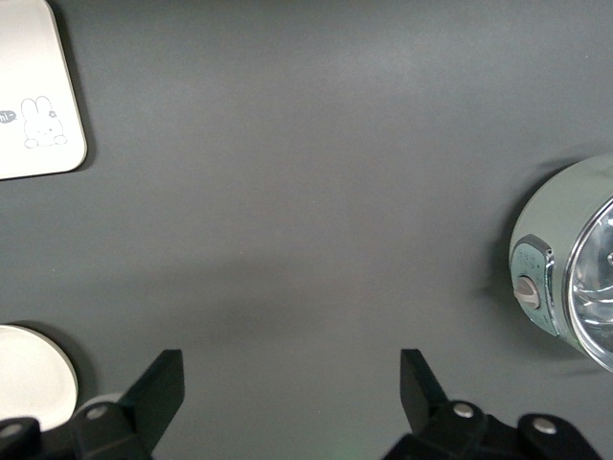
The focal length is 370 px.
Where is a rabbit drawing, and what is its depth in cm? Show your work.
Pixel: (43, 129)
Edges: (40, 97), (46, 146)
Apparent size = √((46 − 40)² + (146 − 97)²) = 49 px
Physical size ≈ 6.4 cm
Distance from the camera = focal length × physical size / apparent size = 370 × 6.4 / 49 = 48.3 cm
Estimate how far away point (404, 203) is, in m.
0.503
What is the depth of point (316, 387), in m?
0.572
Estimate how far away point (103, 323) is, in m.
0.559
